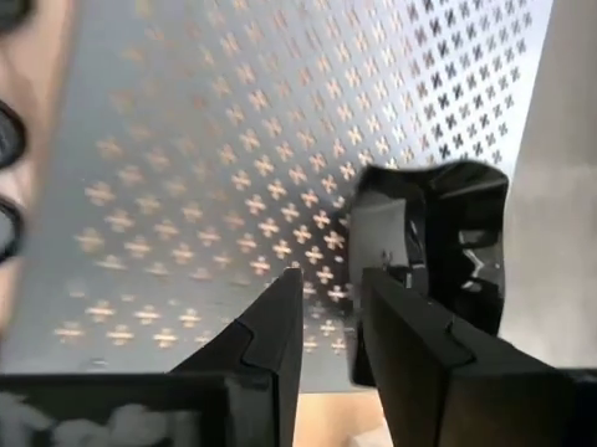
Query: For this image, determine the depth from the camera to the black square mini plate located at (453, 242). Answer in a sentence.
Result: I'd estimate 15.7 cm.
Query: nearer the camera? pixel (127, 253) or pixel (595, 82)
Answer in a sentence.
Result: The closer one is pixel (127, 253).
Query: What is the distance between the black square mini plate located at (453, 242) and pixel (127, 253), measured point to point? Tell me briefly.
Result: Approximately 12.1 cm.
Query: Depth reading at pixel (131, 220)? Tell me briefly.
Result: Somewhere near 13.8 cm.
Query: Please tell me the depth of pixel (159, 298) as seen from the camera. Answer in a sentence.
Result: It's roughly 14.6 cm from the lens.
